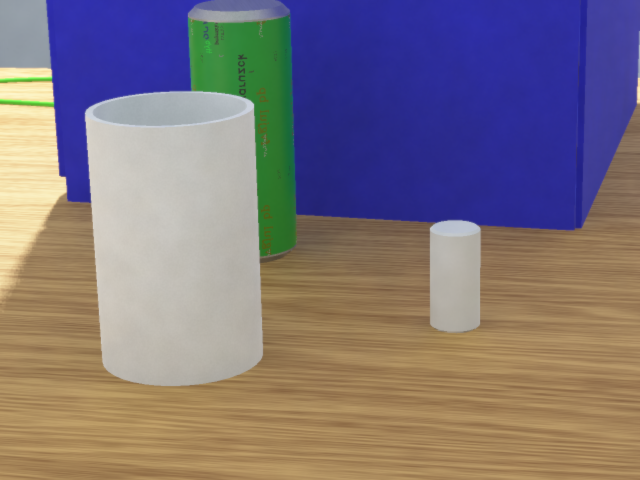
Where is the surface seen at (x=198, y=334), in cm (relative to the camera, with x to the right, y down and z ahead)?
(-5.2, 4.0, 66.4)

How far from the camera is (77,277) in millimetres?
814

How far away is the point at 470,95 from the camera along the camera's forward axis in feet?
2.844

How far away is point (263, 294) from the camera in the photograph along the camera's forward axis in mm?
781

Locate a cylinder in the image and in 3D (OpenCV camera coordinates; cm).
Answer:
(455, 276), at (6.2, 1.7, 71.3)

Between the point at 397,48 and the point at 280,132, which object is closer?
the point at 280,132

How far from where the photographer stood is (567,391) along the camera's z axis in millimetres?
653

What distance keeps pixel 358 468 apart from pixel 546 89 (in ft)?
1.094

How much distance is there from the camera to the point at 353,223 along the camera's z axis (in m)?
0.897

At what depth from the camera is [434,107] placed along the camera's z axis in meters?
0.875

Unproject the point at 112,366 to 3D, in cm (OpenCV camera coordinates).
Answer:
(-9.0, 5.5, 68.2)

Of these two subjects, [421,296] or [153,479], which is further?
[421,296]

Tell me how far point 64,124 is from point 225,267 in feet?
1.027

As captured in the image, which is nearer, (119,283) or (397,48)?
(119,283)

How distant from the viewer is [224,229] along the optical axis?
2.157 feet

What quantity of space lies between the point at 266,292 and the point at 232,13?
141mm

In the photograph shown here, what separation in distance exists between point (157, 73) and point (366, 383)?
31.6cm

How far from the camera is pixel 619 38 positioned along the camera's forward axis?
1021 mm
